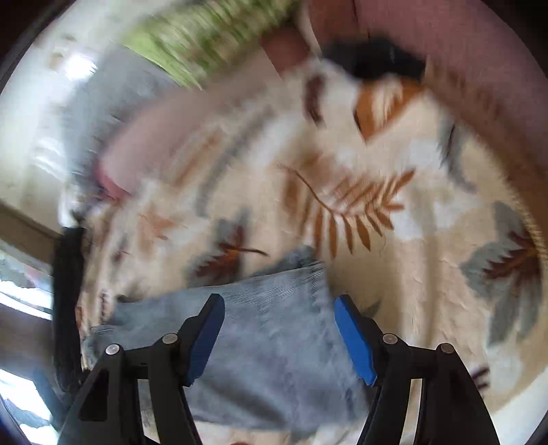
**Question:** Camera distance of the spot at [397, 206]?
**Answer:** 18.4 centimetres

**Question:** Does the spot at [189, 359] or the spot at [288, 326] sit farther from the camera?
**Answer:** the spot at [288, 326]

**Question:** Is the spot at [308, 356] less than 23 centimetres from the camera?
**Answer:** yes

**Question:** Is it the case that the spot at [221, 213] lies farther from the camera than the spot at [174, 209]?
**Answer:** no

